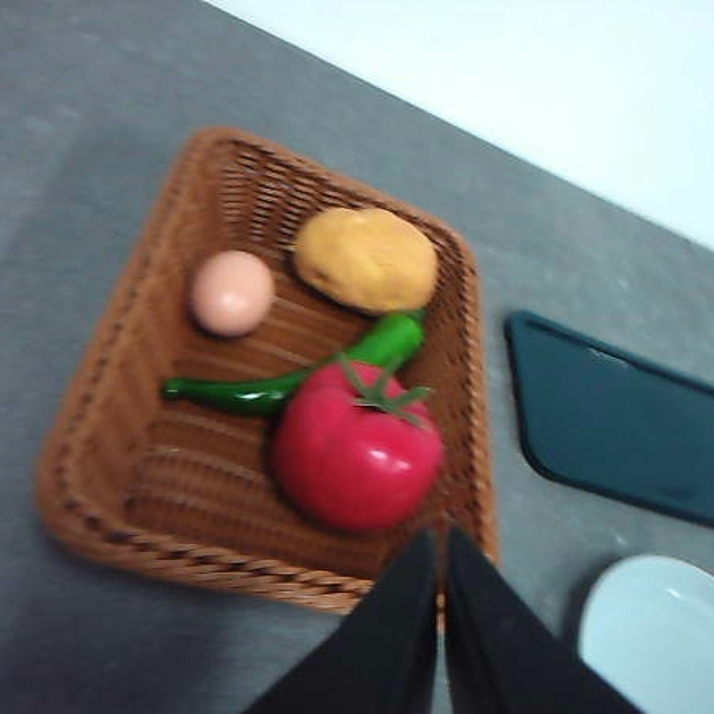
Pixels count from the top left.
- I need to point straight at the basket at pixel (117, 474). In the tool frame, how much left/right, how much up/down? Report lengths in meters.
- Left: 0.139 meters / down: 0.075 meters.
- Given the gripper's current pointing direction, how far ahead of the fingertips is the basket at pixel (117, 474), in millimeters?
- 168 millimeters.
